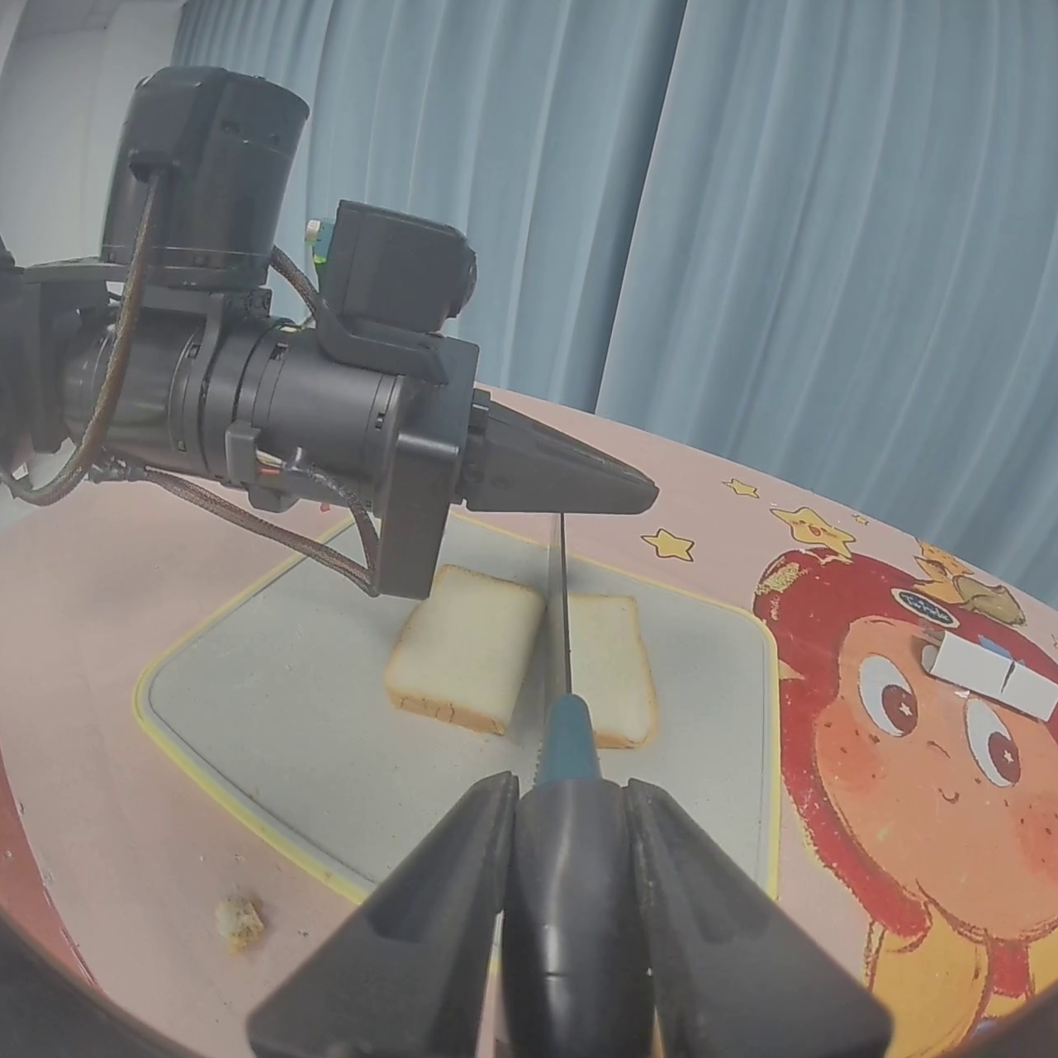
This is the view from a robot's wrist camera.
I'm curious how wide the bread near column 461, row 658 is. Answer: 0.055 m
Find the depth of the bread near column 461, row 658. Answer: 0.165 m
